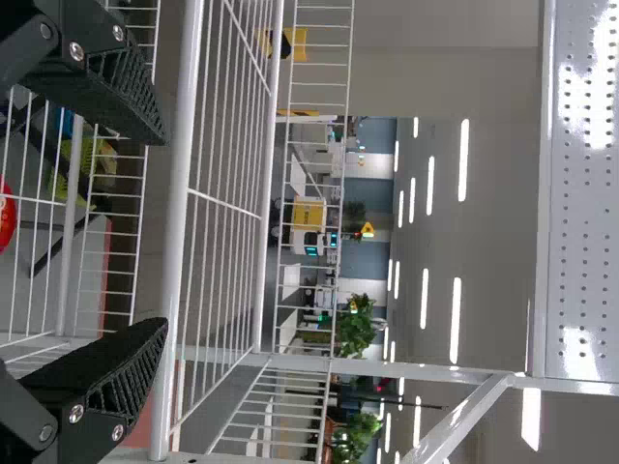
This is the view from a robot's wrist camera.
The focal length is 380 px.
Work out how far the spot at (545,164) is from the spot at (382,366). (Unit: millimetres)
326
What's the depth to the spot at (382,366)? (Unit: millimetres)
477
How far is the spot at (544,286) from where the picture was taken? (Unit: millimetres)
467
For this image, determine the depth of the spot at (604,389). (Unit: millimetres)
446
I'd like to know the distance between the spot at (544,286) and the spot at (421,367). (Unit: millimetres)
182
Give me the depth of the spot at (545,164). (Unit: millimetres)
473
